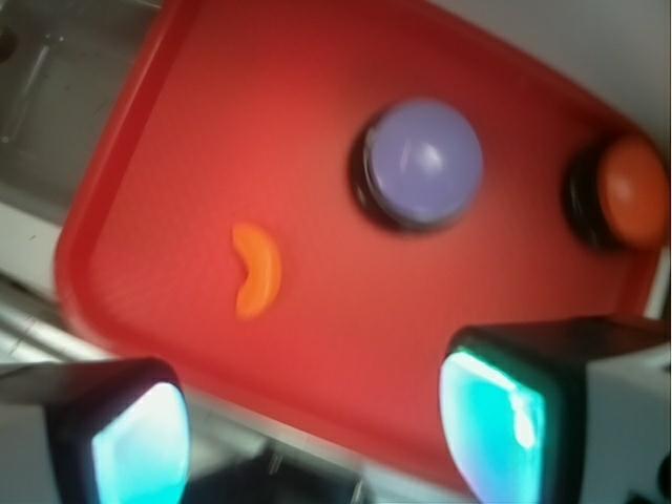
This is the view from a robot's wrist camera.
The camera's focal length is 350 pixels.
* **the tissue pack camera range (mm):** tissue pack not found
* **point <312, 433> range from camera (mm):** 232
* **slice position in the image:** <254, 269>
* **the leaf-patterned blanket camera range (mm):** leaf-patterned blanket not found
